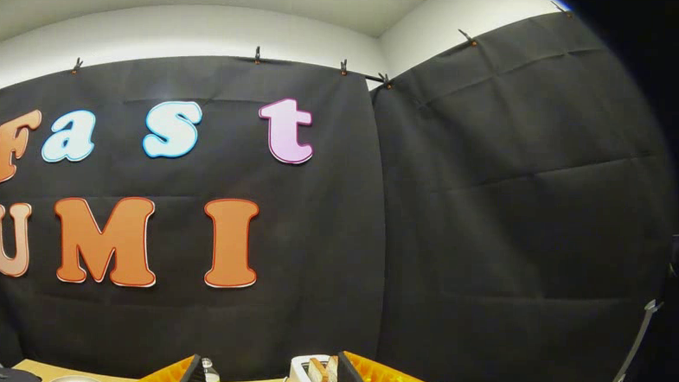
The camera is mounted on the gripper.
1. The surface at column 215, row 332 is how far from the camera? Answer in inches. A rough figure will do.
It's about 28 inches away.
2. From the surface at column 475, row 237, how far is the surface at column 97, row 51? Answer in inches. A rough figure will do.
Best guess: 64 inches.
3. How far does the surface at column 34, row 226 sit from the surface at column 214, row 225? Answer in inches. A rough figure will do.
Best guess: 27 inches.
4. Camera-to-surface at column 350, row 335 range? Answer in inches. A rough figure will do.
Close to 35 inches.
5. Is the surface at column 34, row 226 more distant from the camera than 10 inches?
yes
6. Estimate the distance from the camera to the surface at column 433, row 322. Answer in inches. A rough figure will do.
About 30 inches from the camera.
